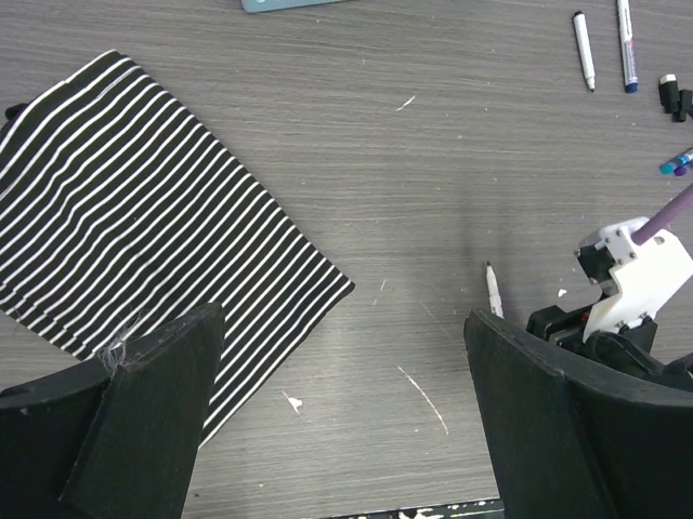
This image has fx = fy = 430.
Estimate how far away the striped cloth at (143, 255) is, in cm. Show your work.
Physical size ≈ 27.4 cm
Edge pixels: (6, 125), (269, 374)
Apparent size = √((269 - 6)² + (374 - 125)²) = 362 px
Depth = focal length · physical size / apparent size = 430 · 27.4 / 362 = 32.5 cm
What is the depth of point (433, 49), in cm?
41.1
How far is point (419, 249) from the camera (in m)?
0.394
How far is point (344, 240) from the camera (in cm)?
38.1
